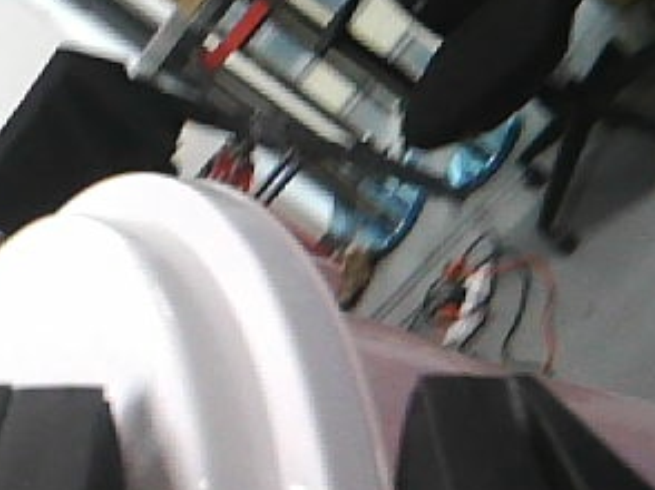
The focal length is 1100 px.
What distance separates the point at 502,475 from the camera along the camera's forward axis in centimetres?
10.0

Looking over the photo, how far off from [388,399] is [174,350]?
2.9 centimetres

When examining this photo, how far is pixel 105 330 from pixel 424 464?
59mm

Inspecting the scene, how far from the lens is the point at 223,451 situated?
0.414ft

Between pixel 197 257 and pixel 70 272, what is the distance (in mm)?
25

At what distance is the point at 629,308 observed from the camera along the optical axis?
207.7 cm

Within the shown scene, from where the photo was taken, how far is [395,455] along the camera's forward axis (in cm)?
13.0

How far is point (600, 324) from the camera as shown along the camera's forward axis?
83.67 inches

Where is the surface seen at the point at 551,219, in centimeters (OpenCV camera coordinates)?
(50.4, -5.9, 253.5)

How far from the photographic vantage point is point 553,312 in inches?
89.01

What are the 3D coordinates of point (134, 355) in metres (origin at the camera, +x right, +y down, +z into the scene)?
(-0.025, 0.014, 0.143)

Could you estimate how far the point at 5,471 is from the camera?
0.324ft

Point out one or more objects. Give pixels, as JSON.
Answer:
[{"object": "office chair", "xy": [517, 34]}]

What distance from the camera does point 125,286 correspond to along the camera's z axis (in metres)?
0.154

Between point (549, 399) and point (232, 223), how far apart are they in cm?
6.4
